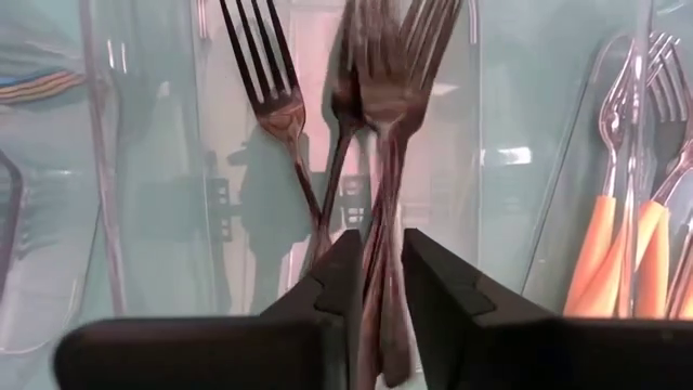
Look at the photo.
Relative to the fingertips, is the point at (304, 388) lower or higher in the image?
Lower.
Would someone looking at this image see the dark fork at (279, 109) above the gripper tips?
Yes.
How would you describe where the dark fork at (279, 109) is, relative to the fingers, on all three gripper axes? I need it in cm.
4.3 cm to the left, then 3.3 cm up, then 8.5 cm forward.
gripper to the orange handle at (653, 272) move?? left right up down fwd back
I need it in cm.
18.2 cm to the right, then 6.6 cm down, then 9.1 cm forward.
